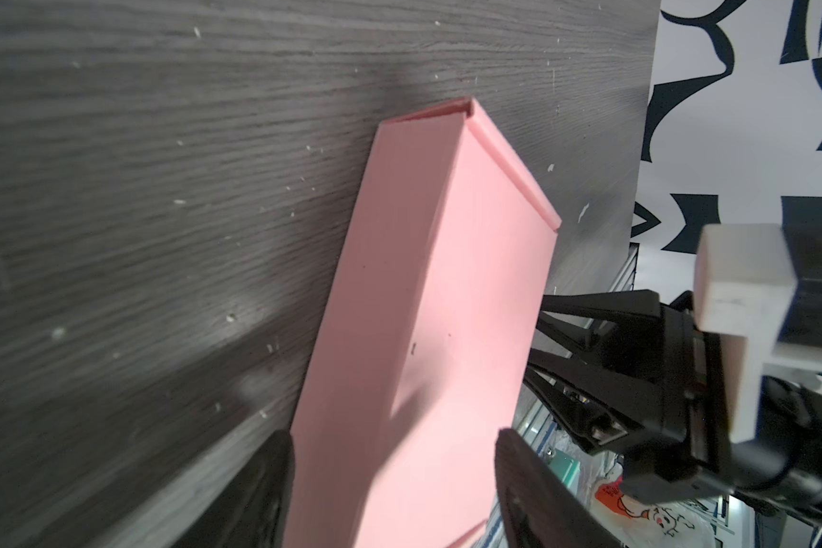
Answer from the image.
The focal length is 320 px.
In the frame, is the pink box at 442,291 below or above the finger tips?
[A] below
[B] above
B
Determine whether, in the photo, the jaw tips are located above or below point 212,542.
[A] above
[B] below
A
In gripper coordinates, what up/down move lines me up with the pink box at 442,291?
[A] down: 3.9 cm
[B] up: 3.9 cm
B
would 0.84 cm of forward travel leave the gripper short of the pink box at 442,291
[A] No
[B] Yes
B
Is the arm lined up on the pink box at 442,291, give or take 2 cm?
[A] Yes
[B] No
B
